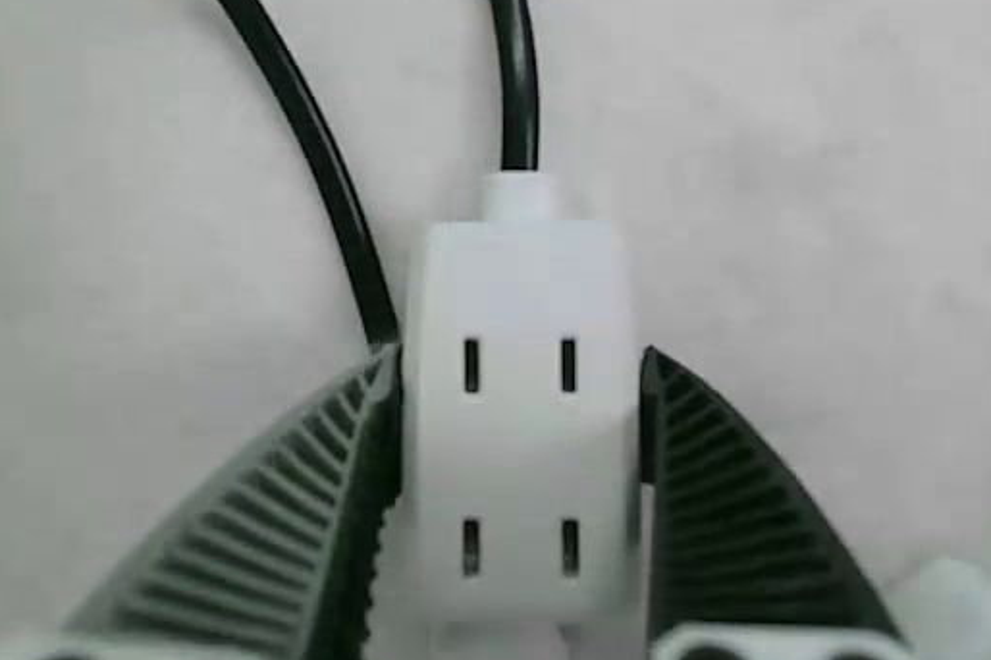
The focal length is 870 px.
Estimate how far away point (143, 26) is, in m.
0.131
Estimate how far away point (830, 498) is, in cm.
13.2
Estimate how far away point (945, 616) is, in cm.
12.3
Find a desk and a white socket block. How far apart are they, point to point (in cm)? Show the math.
Desk: pixel (874, 47), depth ≈ 12.3 cm
White socket block: pixel (517, 433), depth ≈ 10.8 cm
Gap across the image ≈ 7.2 cm
Depth gap = 12.3 − 10.8 = 1.5 cm
Straight-line distance = √(gap across the image² + depth gap²) = √(7.2² + 1.5²) = 7.4 cm
